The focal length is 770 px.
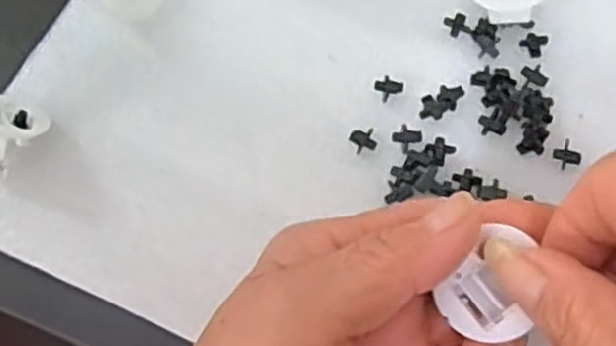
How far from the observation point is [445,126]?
0.286 meters

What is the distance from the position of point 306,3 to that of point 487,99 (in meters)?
0.084

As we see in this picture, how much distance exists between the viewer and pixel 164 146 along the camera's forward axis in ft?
0.976

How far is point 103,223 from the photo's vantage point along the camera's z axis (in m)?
0.288

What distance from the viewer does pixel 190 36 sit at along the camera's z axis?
315 millimetres

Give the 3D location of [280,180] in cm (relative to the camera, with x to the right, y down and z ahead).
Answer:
(-1.0, 0.3, 28.5)

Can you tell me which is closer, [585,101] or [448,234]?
[448,234]

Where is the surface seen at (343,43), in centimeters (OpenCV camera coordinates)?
(1.4, -5.1, 30.7)

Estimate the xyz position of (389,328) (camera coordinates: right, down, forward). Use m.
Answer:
(0.025, 0.048, 0.232)

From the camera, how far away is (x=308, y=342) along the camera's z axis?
191 mm

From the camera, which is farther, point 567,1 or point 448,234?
point 567,1

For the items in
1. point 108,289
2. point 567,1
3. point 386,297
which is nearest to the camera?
point 386,297

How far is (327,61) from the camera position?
0.995 feet

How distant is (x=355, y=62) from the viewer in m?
0.302

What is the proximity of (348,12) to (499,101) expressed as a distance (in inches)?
2.83

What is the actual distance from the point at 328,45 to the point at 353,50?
0.033 feet

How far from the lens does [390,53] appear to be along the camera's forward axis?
30.2cm

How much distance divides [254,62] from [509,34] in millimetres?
101

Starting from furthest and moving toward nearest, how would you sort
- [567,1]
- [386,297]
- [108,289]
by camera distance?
1. [567,1]
2. [108,289]
3. [386,297]

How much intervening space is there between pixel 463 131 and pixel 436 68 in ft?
0.095

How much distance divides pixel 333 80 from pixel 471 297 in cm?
11.4

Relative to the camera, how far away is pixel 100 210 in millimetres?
290

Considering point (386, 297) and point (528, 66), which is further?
point (528, 66)
